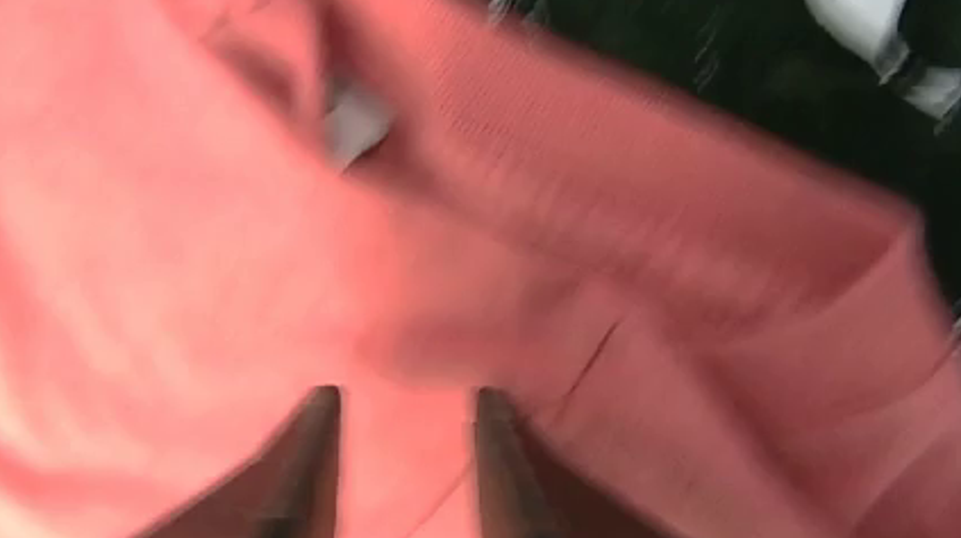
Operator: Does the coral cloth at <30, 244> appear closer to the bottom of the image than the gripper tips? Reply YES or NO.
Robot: NO
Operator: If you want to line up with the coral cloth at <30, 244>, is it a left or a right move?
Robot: left
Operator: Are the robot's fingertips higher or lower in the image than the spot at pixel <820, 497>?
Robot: higher
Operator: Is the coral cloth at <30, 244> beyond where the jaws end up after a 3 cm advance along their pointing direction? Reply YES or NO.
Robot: YES
